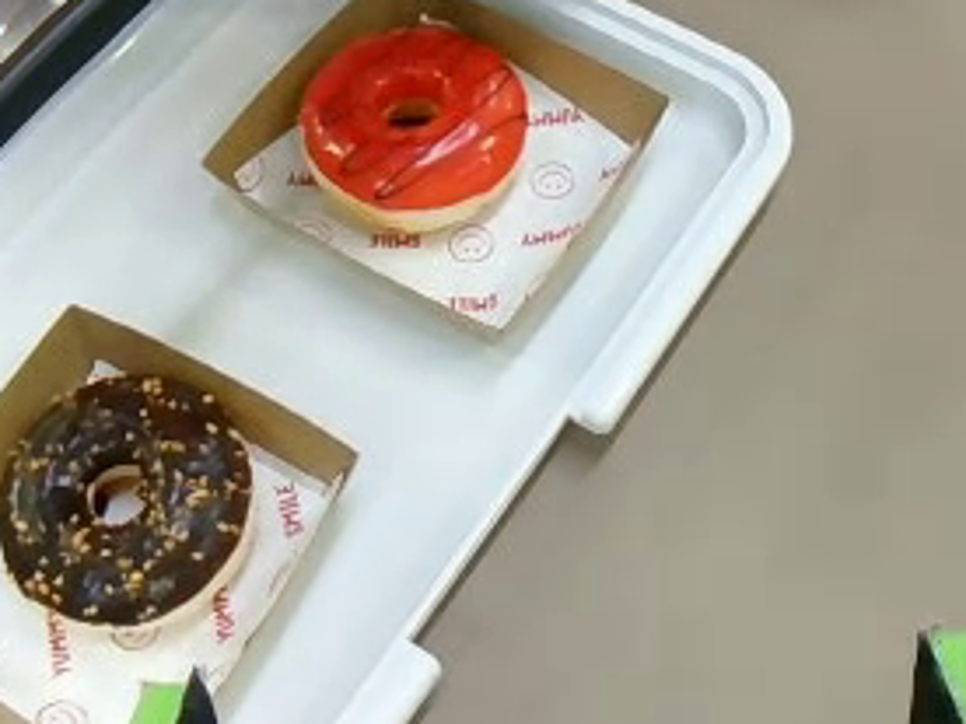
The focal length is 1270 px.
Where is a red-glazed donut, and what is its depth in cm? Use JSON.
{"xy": [414, 117], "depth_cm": 50.3}
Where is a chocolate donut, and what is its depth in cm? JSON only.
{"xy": [127, 487], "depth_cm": 41.9}
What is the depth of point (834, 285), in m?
0.50
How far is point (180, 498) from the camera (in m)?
0.41
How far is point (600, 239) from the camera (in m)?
0.51
